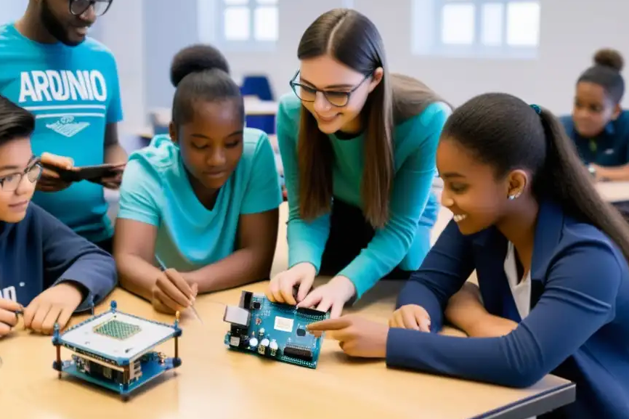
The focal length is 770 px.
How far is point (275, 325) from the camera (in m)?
1.545
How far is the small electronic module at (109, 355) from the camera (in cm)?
137.9
